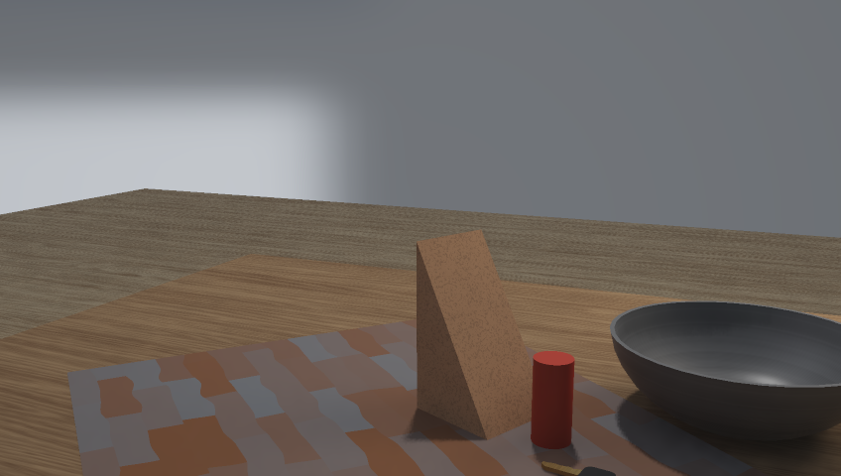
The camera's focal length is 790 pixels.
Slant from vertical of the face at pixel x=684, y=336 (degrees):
34
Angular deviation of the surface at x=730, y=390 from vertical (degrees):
14
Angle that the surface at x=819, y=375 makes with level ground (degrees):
46
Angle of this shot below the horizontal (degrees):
12
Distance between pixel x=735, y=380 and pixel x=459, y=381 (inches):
8
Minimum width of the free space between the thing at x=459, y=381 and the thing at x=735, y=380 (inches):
2
